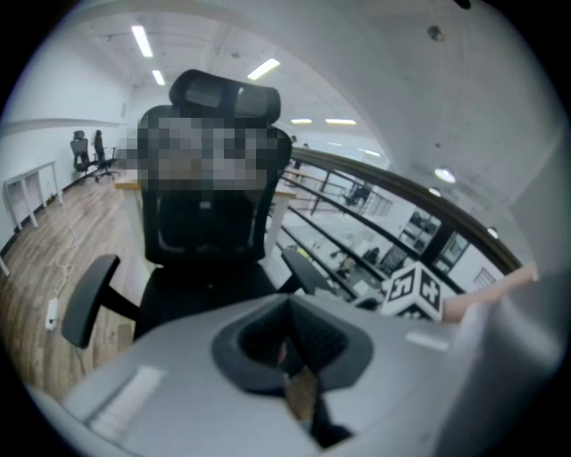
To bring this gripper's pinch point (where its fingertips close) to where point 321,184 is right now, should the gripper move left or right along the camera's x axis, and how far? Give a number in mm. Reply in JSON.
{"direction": "right", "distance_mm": 588}

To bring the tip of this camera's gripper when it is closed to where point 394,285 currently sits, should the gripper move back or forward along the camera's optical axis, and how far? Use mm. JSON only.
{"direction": "forward", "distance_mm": 62}

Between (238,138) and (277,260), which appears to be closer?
(238,138)

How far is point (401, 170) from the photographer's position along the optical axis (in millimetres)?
3583

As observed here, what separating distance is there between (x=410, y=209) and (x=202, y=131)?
638.4 cm

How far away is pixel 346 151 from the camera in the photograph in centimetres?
438.5

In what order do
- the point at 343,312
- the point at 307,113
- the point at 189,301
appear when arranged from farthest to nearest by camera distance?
the point at 307,113
the point at 189,301
the point at 343,312

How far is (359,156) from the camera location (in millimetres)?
4162

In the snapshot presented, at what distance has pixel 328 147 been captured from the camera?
15.556 ft

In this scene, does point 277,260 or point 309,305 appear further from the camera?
point 277,260

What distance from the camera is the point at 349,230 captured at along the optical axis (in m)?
3.414

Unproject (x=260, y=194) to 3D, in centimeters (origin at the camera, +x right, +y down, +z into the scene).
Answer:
(-9.8, -12.4, 47.0)

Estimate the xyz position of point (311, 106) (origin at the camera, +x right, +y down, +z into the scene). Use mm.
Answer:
(797, -3951, 3424)

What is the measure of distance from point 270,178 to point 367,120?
105.23 inches

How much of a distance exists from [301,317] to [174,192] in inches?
18.08

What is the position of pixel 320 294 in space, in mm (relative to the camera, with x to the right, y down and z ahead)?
(82, 162, 305)

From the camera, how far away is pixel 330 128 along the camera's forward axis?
14.088 feet

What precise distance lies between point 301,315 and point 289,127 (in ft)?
22.071

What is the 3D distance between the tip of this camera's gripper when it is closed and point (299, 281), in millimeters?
262

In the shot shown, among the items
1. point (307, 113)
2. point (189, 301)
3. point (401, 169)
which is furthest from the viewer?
point (307, 113)

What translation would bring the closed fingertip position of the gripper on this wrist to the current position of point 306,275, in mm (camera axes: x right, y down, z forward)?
(48, 83, 262)

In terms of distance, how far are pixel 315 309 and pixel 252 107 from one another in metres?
0.533

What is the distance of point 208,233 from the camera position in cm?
41.9

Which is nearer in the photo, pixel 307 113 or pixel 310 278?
pixel 310 278

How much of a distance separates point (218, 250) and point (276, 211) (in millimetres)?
391

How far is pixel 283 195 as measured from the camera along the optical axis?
67.2 centimetres

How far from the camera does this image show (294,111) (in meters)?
4.000
